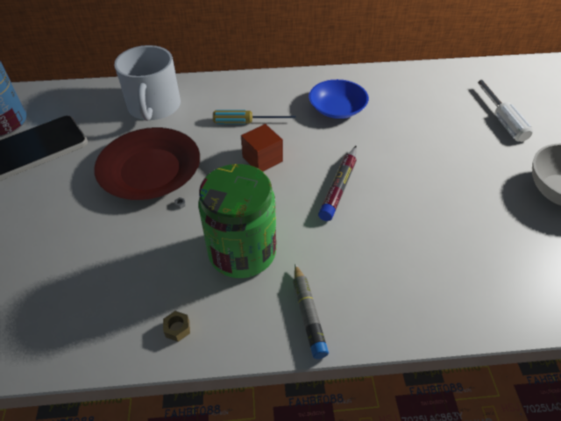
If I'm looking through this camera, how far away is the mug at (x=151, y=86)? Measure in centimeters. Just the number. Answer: 69.3
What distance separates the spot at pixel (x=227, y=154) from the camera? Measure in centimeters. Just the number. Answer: 68.5
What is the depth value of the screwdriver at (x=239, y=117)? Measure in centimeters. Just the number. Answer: 71.5
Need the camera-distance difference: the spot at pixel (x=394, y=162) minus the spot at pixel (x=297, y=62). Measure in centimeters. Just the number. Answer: -52.0
